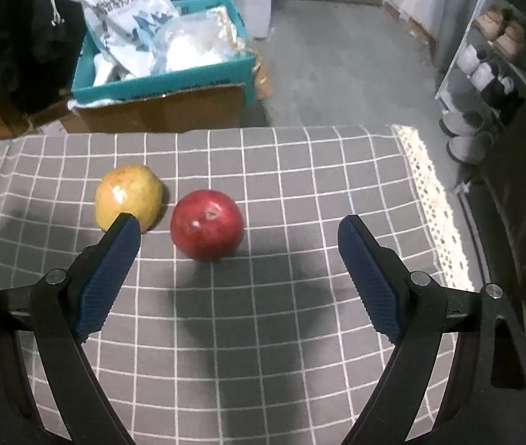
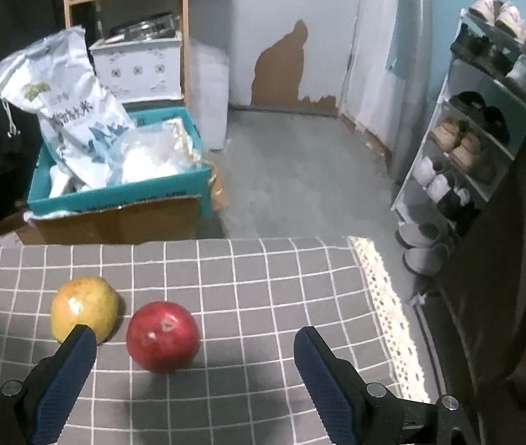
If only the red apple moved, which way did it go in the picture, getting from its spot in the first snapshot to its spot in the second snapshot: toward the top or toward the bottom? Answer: toward the bottom
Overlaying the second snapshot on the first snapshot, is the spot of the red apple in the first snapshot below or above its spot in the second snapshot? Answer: above
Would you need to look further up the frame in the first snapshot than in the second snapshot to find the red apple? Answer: yes
